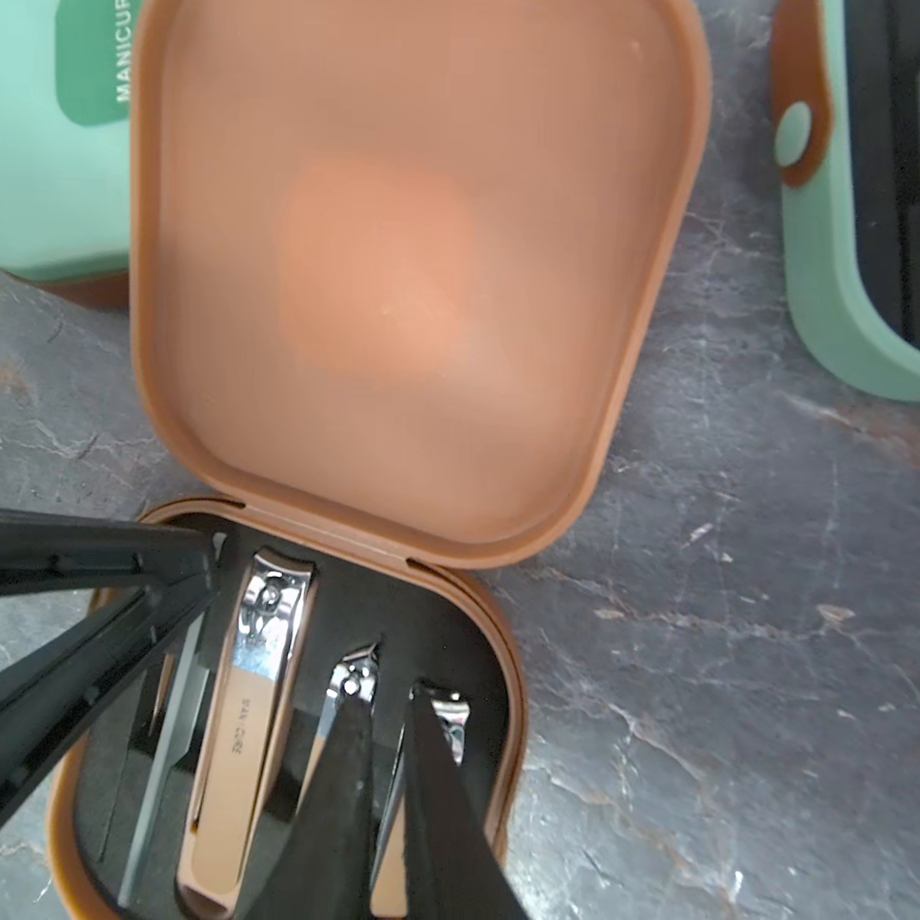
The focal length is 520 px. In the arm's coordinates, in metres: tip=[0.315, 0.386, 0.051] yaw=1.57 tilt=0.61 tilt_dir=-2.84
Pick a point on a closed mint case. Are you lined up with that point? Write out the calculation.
Closed mint case: at (31, 160)
Spot straight below the gripper: (414, 692)
Gap right in the picture ≈ -0.099 m
Gap up in the picture ≈ 0.124 m
Picture right, in the arm's axes = (cos(yaw), sin(yaw)) = (cos(1.57), sin(1.57)) = (0.001, 1.000)
Picture up, in the arm's axes = (-sin(yaw), cos(yaw)) = (-1.000, 0.001)
Move = gap right · picture right + gap up · picture up = -0.099 · (0.001, 1.000) + 0.124 · (-1.000, 0.001) = (-0.124, -0.099) m
Target = tip + move = (0.315, 0.386) + (-0.124, -0.099) = (0.191, 0.287) m
Distance to move = √((-0.124)² + (-0.099)²) = 0.159 m
Lined up (within 0.02 m)? 0.159 ≥ 0.02, so no
